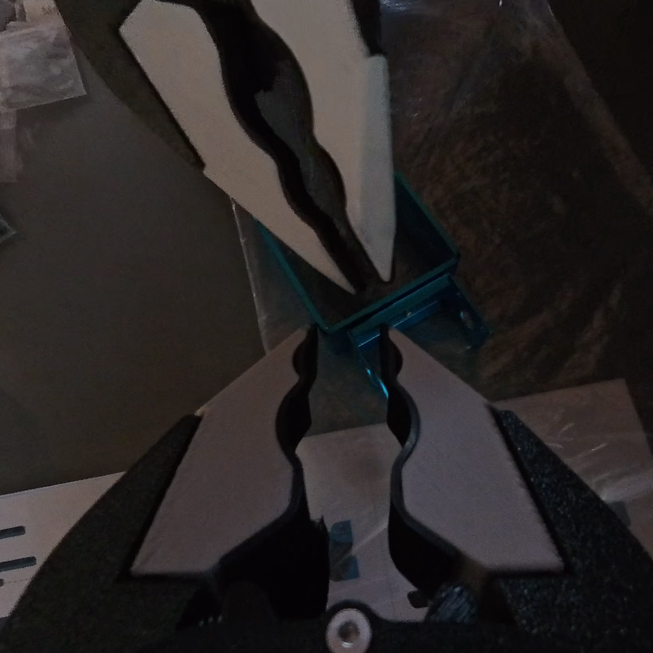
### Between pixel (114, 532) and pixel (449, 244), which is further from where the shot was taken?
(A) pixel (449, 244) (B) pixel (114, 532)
A

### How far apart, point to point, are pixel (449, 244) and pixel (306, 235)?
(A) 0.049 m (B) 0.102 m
A

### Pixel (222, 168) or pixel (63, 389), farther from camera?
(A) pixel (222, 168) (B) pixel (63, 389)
B

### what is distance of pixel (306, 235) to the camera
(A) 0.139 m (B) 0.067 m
A

